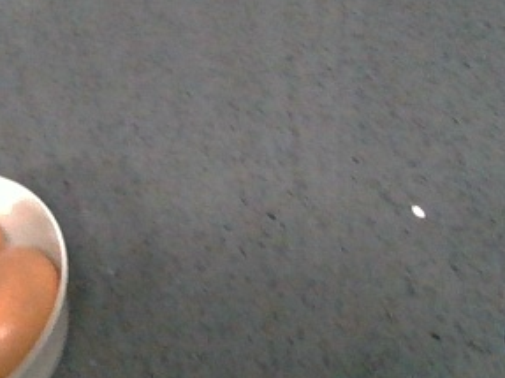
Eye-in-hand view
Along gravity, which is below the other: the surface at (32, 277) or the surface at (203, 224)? It's the surface at (203, 224).
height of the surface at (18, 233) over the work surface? Its height is 2.6 centimetres.
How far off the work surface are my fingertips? The drop is 18.4 centimetres.
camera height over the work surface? The camera is at 27.4 centimetres.
